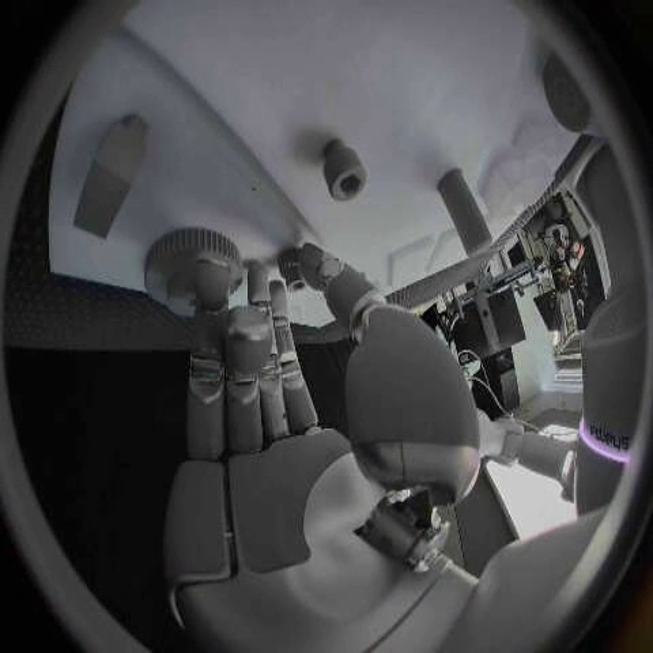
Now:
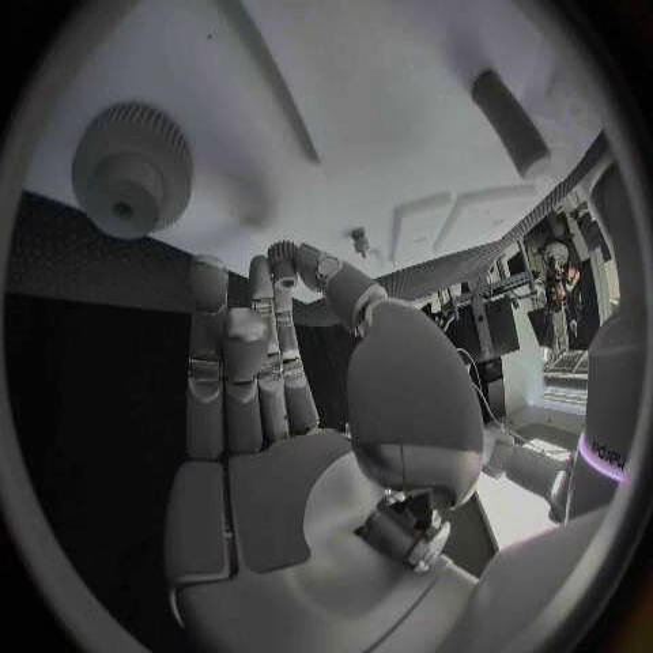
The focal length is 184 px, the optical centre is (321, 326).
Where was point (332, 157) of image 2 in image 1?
[340, 248]
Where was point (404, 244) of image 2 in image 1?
[399, 274]
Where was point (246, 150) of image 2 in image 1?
[280, 247]
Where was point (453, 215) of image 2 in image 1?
[438, 248]
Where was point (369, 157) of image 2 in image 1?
[365, 241]
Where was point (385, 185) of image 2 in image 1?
[379, 245]
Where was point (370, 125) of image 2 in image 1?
[365, 228]
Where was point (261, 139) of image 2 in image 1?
[290, 240]
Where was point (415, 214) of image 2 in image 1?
[405, 257]
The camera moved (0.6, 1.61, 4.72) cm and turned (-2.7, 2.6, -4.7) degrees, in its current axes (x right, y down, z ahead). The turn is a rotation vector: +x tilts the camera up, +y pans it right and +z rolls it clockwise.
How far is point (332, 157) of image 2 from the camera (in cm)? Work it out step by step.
Same point in image 1: (340, 248)
Lens distortion: too large to triangulate
Depth ≈ 7.2 cm
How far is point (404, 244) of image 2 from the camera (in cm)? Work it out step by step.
Same point in image 1: (399, 274)
Lens distortion: too large to triangulate
Depth ≈ 18.5 cm
